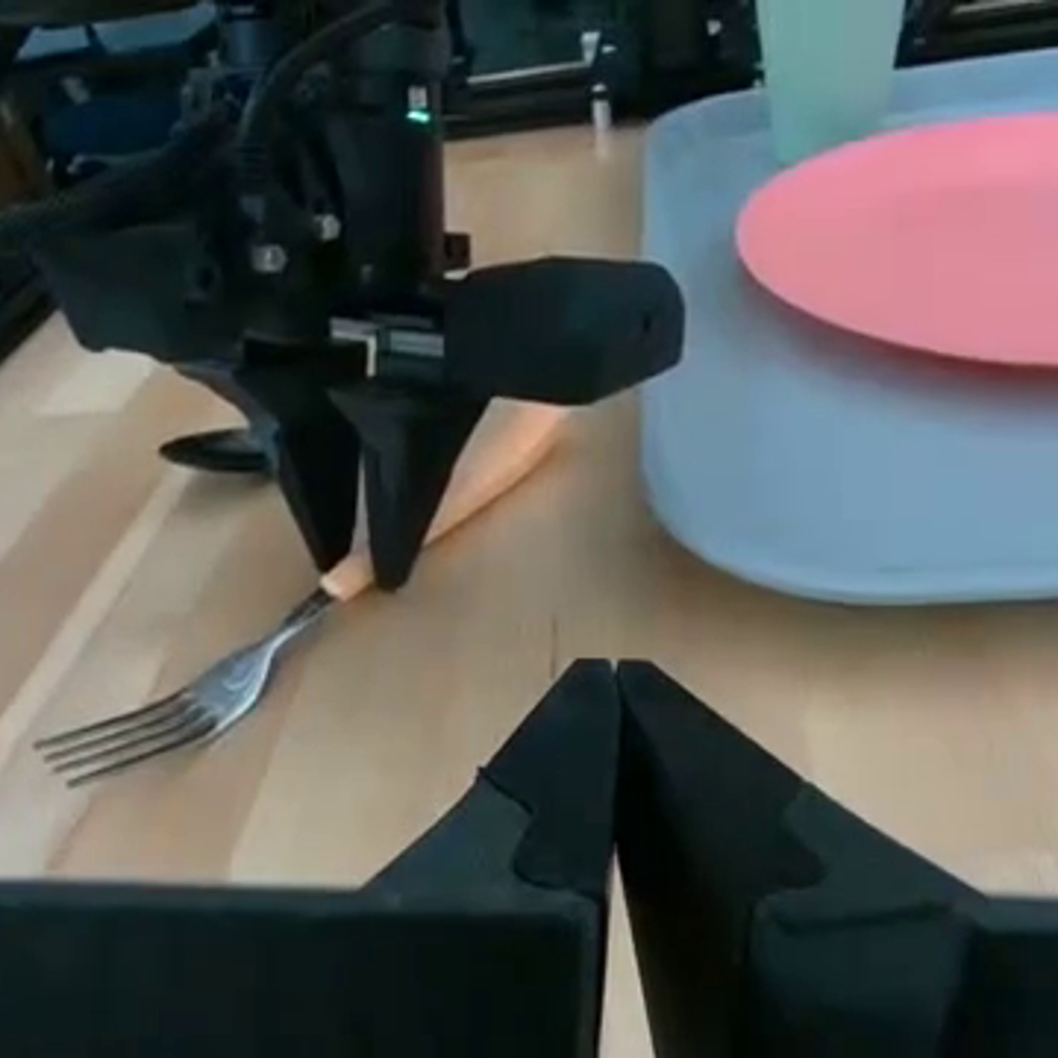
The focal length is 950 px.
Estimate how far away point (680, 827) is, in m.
0.070
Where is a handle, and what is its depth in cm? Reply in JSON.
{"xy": [504, 454], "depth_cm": 33.5}
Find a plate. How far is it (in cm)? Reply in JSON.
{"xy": [1038, 239], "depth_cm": 40.8}
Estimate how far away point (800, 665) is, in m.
0.254
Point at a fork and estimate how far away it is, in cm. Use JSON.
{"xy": [183, 721], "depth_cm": 27.4}
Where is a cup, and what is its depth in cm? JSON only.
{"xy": [812, 83], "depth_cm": 49.1}
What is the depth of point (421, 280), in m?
0.254
